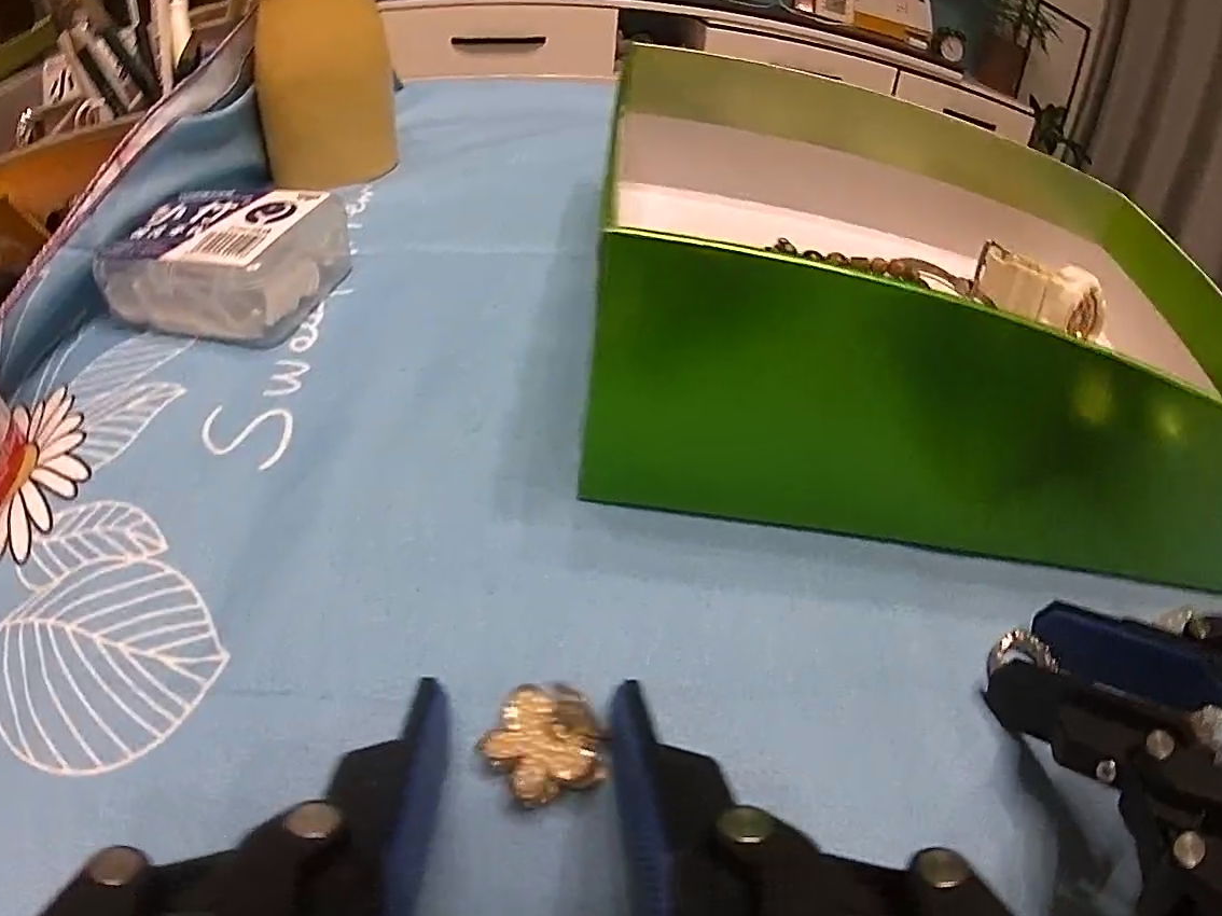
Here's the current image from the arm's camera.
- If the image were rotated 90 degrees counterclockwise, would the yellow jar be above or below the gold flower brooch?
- below
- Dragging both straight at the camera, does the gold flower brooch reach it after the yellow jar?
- no
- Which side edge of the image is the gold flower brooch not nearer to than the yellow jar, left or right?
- left
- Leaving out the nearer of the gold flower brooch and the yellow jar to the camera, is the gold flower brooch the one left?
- no
